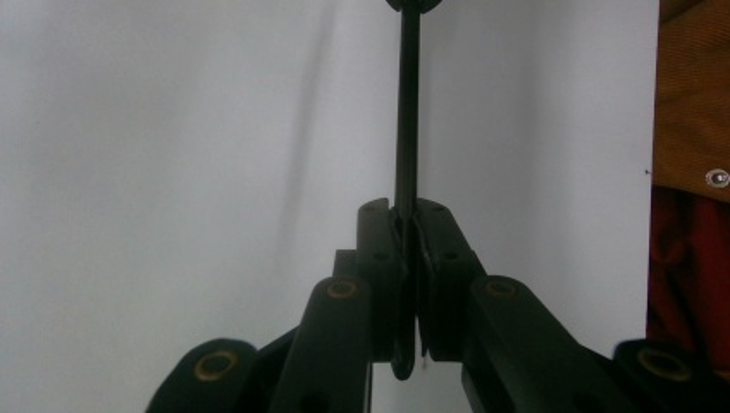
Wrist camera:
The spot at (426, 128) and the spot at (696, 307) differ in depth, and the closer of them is the spot at (426, 128).
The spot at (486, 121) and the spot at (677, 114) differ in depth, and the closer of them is the spot at (486, 121).
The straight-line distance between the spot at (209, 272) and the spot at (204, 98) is 75 mm.
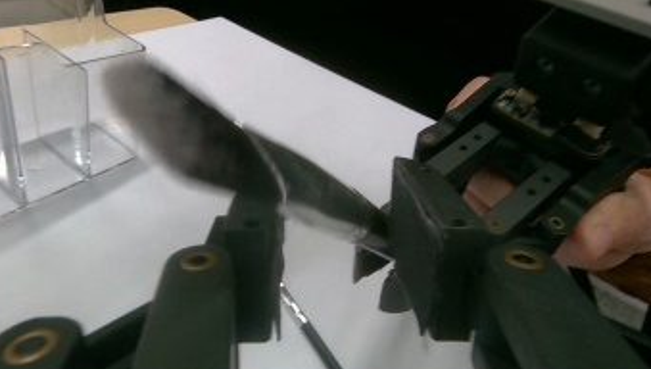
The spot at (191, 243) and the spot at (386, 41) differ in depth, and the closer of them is the spot at (191, 243).
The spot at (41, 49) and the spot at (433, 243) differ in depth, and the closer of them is the spot at (433, 243).
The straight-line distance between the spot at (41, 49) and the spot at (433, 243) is 206 mm.
